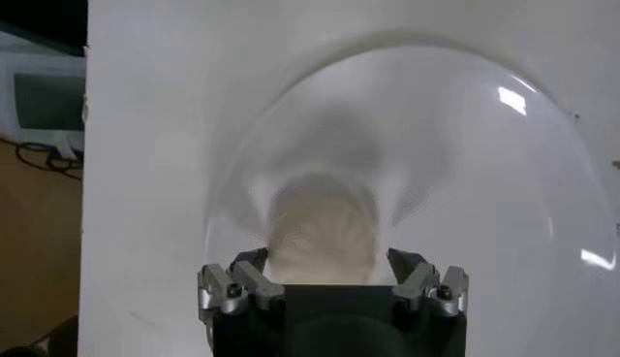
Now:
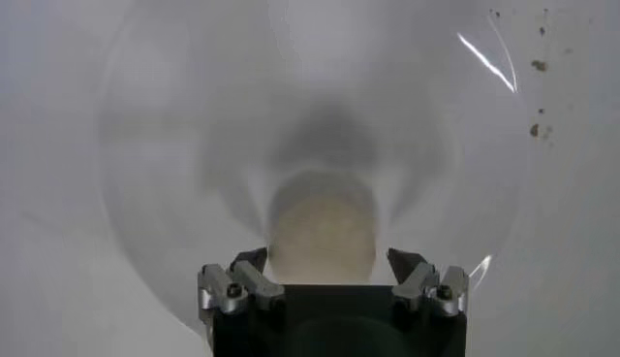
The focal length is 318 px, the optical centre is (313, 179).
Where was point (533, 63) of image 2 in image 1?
[615, 164]
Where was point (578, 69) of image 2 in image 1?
out of view
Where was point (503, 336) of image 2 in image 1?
out of view
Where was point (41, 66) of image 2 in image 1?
[152, 181]
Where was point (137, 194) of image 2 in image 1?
hidden
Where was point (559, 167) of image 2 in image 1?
out of view
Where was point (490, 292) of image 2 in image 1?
out of view
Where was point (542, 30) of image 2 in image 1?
out of view
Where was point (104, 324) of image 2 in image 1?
out of view
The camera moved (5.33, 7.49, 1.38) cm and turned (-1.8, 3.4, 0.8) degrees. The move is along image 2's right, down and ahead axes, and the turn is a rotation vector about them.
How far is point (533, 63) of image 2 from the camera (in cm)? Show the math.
Same point in image 1: (615, 164)
Lens distortion: small
With the camera's turn undone = (615, 164) rotated by (1.8, -3.4, -0.8) degrees = (581, 151)
Disparity in y = 151 - 63 = 88 px
Pixels from centre = 151 - 179 = -28 px
Depth = (focal length · move down - pixels from centre · move ahead) / disparity = (318 · 7.49 - (-28) · 1.38) / 88 = (2381.82 - (-38.64)) / 88 = 2420.46 / 88 = 27.5 cm
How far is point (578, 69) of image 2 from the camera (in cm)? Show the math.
Same point in image 1: out of view, so can't triangulate
Depth by eye ≈ 27.8 cm
